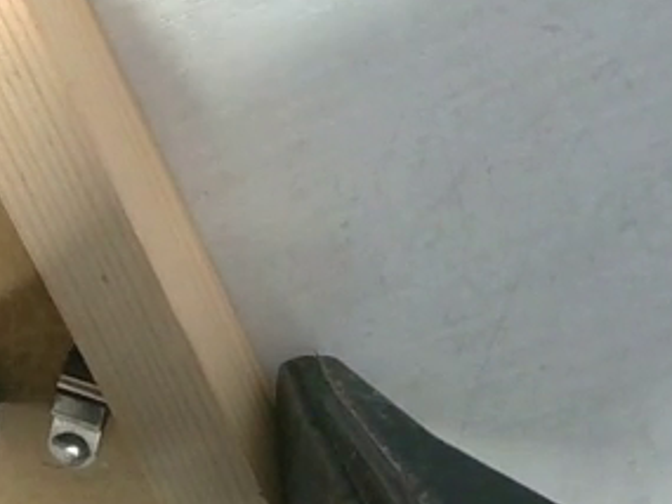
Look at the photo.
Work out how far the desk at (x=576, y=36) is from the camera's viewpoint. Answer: 13.4 centimeters
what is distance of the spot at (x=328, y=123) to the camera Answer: 13.9 centimeters
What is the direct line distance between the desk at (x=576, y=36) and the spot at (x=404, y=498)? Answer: 6.8 centimeters
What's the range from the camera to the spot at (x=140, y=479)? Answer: 15.6 centimeters
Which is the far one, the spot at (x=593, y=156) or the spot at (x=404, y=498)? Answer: the spot at (x=593, y=156)
